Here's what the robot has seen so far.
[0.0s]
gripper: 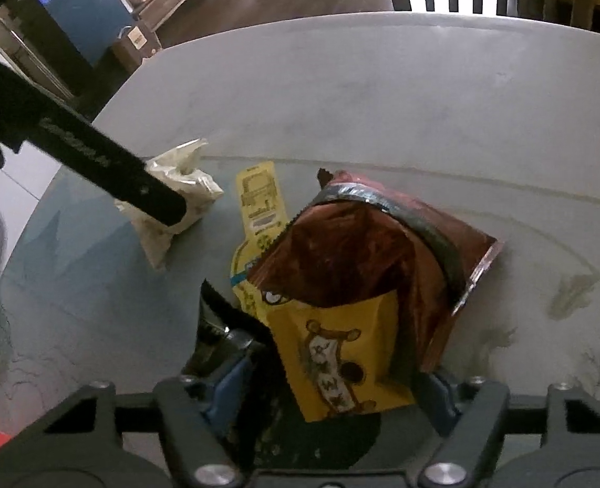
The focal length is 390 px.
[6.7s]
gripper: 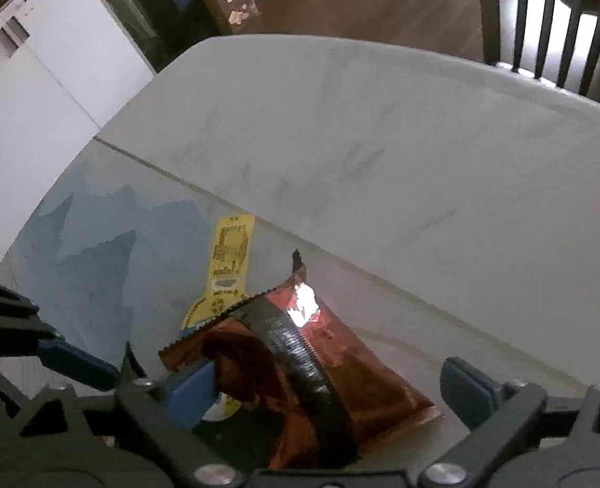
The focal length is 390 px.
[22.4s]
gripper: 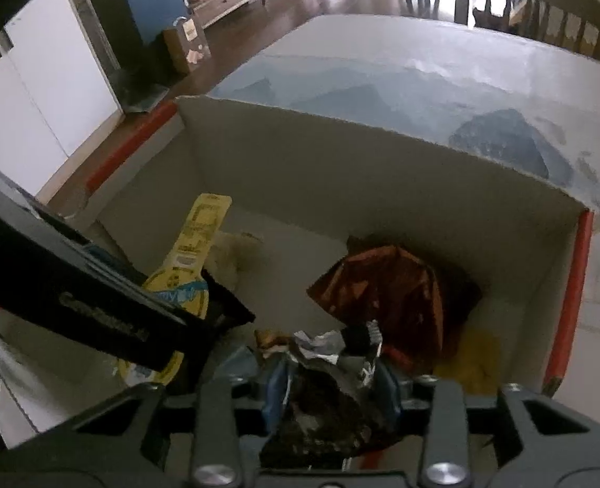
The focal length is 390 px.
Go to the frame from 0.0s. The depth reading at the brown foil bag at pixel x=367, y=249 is 13.0cm.
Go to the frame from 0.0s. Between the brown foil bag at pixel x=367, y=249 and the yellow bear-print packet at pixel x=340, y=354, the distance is 3.6cm.
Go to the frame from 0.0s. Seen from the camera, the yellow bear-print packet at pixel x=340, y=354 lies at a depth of 12.7cm.
